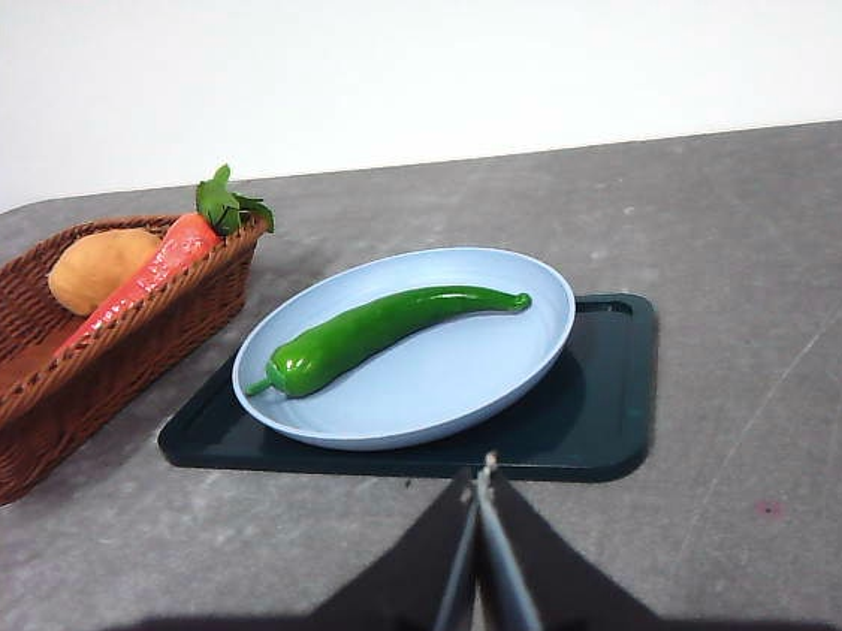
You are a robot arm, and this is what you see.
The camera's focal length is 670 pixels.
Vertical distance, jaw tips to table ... 12 centimeters
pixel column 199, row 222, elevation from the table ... 7 centimeters
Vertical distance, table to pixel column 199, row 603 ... 0 centimeters
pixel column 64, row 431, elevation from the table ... 2 centimeters
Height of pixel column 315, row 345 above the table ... 3 centimeters
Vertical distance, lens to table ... 21 centimeters
